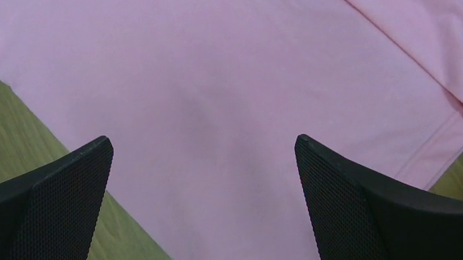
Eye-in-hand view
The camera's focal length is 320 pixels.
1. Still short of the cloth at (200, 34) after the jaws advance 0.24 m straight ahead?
Nope.
